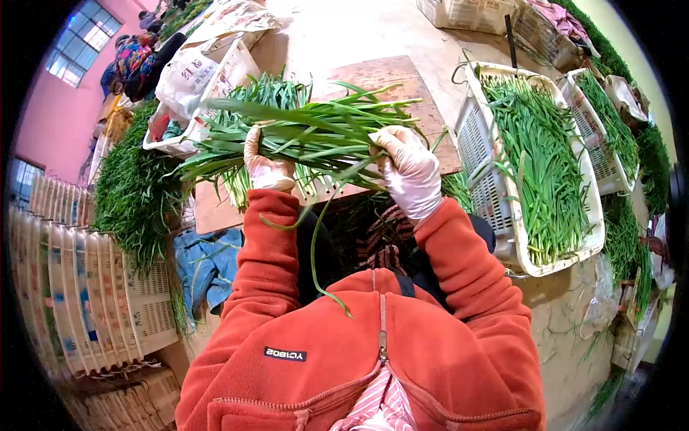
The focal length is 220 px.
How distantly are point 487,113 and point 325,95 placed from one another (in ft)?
1.532

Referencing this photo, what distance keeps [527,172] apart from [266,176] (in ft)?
2.097

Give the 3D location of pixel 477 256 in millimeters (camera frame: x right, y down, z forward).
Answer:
(174, 51, 255)

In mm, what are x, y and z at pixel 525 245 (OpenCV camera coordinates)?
(438, 67, 409)

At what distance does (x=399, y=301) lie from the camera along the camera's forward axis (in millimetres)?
242

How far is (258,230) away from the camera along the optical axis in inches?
12.00

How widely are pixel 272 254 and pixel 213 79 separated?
0.893 metres

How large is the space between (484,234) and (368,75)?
0.544 meters

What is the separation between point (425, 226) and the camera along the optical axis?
0.263m

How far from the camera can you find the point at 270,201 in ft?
0.987

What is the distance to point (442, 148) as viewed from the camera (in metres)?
0.486

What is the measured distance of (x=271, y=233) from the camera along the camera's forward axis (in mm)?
310

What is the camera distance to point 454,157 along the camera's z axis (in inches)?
18.85

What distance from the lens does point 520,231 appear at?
41.8cm

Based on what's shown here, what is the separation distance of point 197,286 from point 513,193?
131.0 cm

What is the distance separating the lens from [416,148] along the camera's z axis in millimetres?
242

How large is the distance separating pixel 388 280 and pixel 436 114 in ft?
1.440

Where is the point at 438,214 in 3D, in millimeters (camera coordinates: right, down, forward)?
(112, -5, 256)

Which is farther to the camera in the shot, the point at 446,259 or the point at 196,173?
the point at 196,173
